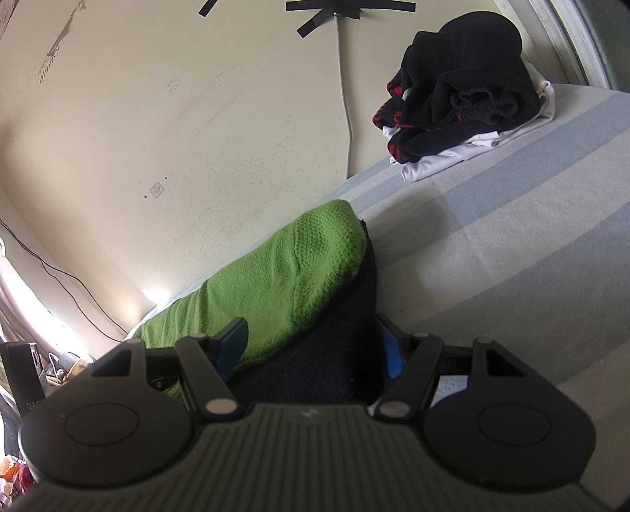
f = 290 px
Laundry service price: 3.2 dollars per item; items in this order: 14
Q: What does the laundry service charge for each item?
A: The laundry service charges 3.2 dollars per item.
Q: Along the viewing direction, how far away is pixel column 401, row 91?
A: 308 millimetres
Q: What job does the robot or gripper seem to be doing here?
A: It seems to be folding or stacking clothes on a bed.
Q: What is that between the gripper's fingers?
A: Dark folded fabric
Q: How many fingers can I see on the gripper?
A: Two fingers
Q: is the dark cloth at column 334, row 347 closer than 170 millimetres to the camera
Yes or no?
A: yes
